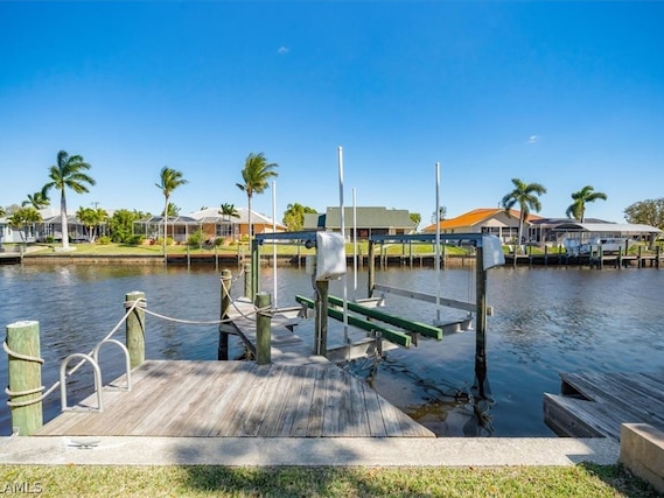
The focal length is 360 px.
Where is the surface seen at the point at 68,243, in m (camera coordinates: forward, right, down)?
(47.92, -34.85, -0.74)

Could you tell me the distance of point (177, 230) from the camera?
176ft

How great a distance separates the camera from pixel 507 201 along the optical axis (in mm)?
47207

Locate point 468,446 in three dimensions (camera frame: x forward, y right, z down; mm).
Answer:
(3783, 1431, 2066)

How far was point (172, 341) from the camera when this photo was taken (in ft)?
38.7

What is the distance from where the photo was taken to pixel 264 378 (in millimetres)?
5692

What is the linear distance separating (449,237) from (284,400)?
5375 millimetres

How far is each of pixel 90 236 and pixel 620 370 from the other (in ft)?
218

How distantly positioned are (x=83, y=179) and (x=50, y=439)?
5316cm

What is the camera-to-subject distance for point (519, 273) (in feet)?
108

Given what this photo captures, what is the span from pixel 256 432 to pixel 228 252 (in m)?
38.6

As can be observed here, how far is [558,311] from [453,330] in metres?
11.3

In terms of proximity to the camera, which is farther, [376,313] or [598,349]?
[598,349]

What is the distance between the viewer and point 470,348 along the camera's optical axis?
36.3 feet

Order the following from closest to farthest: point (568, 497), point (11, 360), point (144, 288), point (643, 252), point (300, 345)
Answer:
point (568, 497) < point (11, 360) < point (300, 345) < point (144, 288) < point (643, 252)

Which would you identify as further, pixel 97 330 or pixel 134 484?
pixel 97 330

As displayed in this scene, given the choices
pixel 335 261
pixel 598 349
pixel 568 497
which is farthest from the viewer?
pixel 598 349

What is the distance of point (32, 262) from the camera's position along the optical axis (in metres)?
37.5

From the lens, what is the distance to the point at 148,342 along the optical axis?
38.5 ft

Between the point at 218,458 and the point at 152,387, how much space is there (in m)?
2.39

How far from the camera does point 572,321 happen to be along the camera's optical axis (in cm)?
1481

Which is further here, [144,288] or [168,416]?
[144,288]

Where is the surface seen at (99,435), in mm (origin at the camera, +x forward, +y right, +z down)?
(4020, -2575, 2074)
